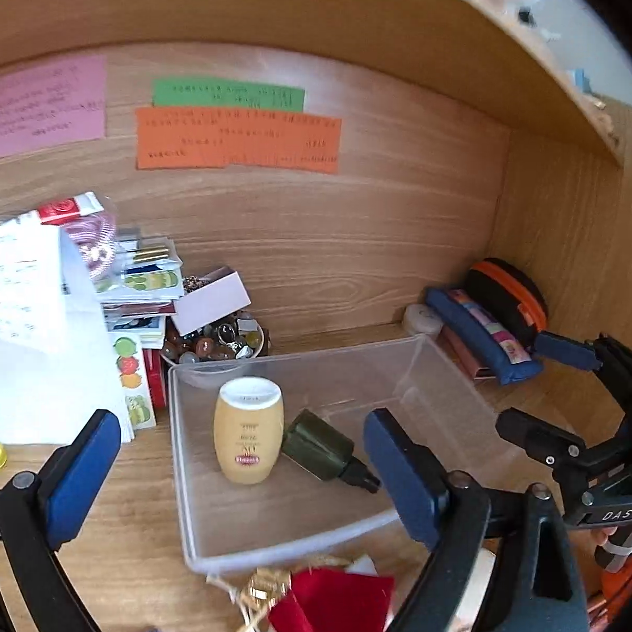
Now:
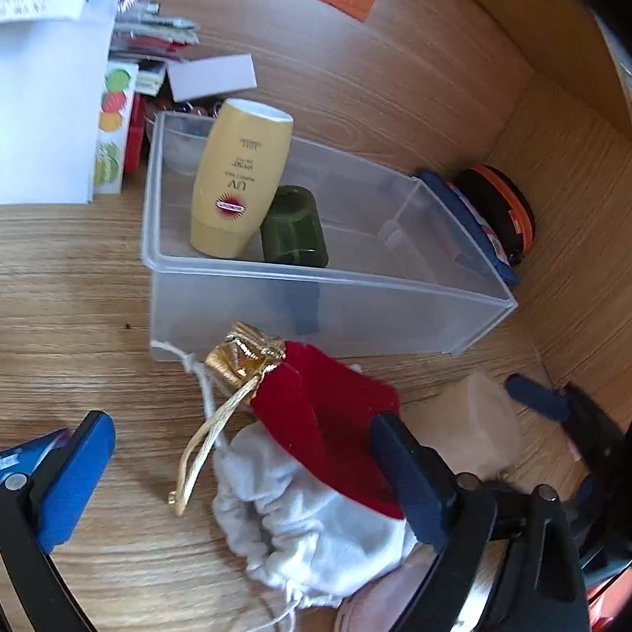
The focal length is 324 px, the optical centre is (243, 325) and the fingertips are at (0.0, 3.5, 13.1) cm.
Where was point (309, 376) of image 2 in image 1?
[313, 594]
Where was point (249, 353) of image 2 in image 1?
[261, 595]
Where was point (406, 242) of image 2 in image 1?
[419, 397]
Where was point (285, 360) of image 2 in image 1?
[291, 590]
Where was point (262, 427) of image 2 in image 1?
out of view
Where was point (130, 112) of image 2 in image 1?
[145, 366]
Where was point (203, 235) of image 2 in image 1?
[231, 474]
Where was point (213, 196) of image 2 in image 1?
[232, 456]
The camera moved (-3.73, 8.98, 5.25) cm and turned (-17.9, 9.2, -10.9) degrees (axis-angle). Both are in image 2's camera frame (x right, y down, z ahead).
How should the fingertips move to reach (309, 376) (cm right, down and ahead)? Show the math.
In image 1: (313, 594)
Lens distortion: large, but it has little effect on this depth
Without the rotation = (313, 594) rotated by (17.9, -9.2, 10.9) degrees = (219, 455)
Disparity in x = 219 - 309 = -90 px
Pixels from centre = 219 - 243 = -24 px
Depth = (focal length × move right - pixels from centre × move ahead) / disparity = (324 × (-3.73) - (-24) × 5.25) / (-90) = (-1208.52 - (-126)) / (-90) = -1082.52 / (-90) = 12.0 cm
Right of the camera = (x - centre x) × depth / focal length = (309 - 243) × 12.0 / 324 = 2.4 cm
Down from the camera = (y - centre y) × depth / focal length = (376 - 325) × 12.0 / 324 = 1.9 cm
From the fingertips = (right, down, depth) - fingertips = (2.4, 1.9, 12.0) - (0.0, 3.5, 13.1) = (2.4, -1.6, -1.1) cm
Would closing now pinch that exact spot? no
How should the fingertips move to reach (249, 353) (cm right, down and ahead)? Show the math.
In image 1: (261, 595)
Lens distortion: too large to triangulate
Depth ≈ 11.7 cm
Right of the camera = (x - centre x) × depth / focal length = (249 - 243) × 11.7 / 324 = 0.2 cm
Down from the camera = (y - centre y) × depth / focal length = (353 - 325) × 11.7 / 324 = 1.0 cm
From the fingertips = (right, down, depth) - fingertips = (0.2, 1.0, 11.7) - (0.0, 3.5, 13.1) = (0.2, -2.5, -1.4) cm
Would closing now pinch that exact spot? no
